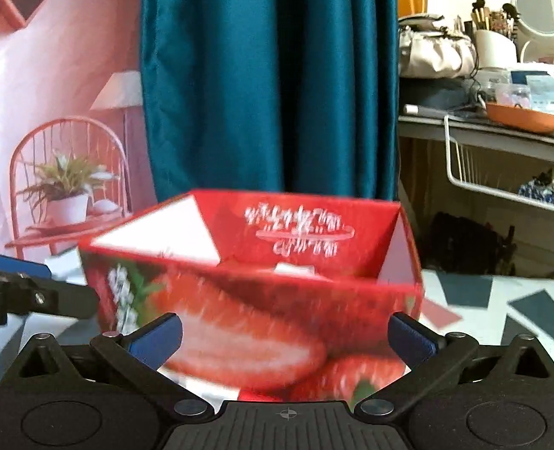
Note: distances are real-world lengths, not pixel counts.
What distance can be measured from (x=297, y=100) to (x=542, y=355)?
490 millimetres

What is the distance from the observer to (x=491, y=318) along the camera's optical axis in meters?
0.332

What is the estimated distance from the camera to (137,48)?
2.791 ft

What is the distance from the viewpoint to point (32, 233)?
30.88 inches

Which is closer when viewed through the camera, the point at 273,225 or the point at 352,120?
the point at 273,225

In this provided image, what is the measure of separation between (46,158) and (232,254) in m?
0.750

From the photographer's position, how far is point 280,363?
0.222 metres

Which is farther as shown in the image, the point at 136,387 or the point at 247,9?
the point at 247,9

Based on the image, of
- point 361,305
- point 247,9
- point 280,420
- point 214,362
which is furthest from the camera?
point 247,9

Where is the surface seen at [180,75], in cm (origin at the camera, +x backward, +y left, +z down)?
(-47.3, 16.2, -25.1)

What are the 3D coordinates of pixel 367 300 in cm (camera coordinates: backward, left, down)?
(-18.6, -5.5, 4.6)

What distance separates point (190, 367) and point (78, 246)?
6.13 inches

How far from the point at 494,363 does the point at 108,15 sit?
1161mm

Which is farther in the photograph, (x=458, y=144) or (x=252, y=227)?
(x=458, y=144)

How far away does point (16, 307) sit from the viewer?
0.112m

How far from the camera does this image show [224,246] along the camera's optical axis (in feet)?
1.533

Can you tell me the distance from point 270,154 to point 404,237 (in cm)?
27.6

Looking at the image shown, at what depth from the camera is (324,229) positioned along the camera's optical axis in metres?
0.411

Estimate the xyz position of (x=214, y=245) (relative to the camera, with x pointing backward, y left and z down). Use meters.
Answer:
(-0.472, 0.094, 0.031)

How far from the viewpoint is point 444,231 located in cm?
79.1

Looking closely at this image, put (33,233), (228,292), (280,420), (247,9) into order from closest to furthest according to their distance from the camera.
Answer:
(280,420) < (228,292) < (247,9) < (33,233)

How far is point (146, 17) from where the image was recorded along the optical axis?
41.7 cm

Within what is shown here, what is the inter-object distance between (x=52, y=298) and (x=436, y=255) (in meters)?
0.827
